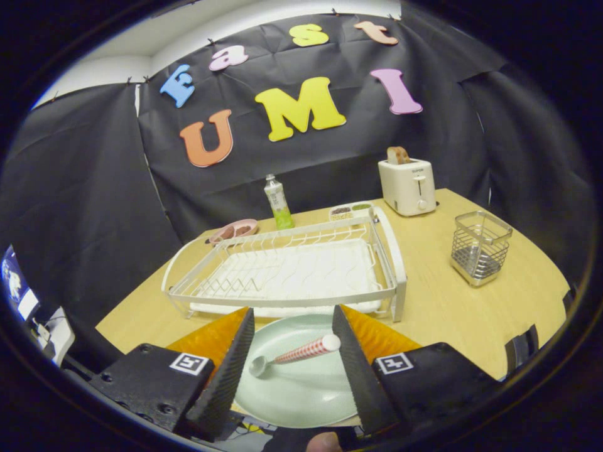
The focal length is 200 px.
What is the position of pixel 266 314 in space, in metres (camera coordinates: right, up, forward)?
(-0.053, -0.152, 0.274)

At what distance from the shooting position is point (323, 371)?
0.167 meters

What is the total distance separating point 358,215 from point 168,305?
0.628 m

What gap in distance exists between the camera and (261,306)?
251 mm

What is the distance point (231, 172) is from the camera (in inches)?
35.02

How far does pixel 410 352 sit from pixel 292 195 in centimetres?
86.2

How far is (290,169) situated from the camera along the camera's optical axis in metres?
0.853

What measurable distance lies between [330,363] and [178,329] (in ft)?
0.958

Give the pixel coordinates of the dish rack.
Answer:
(291, 276)

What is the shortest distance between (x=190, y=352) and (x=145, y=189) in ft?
3.635

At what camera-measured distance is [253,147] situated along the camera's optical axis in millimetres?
838

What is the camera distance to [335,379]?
0.503ft

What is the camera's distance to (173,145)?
84.3 centimetres

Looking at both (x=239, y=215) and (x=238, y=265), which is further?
(x=239, y=215)

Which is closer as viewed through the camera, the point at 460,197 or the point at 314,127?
the point at 460,197

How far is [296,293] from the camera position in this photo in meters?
0.330

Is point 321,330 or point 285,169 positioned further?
point 285,169

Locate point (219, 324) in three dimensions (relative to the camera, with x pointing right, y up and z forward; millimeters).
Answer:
(-52, -72, 106)
